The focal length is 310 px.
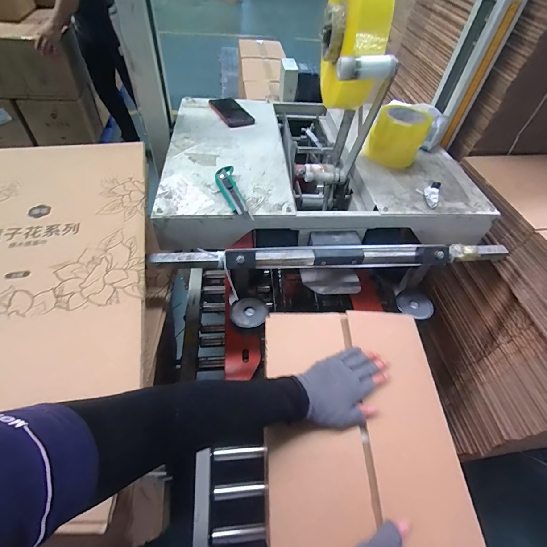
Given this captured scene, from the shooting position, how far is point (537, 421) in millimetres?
686

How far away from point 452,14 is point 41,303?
1195 millimetres

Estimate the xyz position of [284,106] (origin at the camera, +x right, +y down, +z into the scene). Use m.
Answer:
(0.033, -0.498, 0.920)

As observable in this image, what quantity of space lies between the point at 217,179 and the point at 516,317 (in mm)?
740

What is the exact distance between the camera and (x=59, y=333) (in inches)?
16.51

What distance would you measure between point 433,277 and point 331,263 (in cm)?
53.9

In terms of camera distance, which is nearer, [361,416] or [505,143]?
[361,416]

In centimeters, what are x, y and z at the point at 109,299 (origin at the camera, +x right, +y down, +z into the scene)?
(-23.7, 3.8, 44.6)

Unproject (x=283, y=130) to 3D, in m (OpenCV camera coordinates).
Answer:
(0.029, -0.413, 0.889)

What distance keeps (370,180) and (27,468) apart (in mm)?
681

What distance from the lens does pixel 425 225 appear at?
0.622 meters

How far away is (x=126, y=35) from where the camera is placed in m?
0.614

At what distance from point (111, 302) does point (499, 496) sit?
5.289ft

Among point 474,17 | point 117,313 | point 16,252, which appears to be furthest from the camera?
point 474,17

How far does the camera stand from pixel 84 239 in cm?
51.5

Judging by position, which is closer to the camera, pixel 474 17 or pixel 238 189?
pixel 238 189

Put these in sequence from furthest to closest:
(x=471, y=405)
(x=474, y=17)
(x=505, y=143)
(x=471, y=405)
(x=505, y=143)
(x=474, y=17)

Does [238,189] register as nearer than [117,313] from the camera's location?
No

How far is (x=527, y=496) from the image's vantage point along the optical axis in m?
1.189

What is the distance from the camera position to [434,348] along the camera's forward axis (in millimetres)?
1030

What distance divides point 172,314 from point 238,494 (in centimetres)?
52.0

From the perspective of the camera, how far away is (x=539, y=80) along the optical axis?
27.07 inches

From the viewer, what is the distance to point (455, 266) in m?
0.867
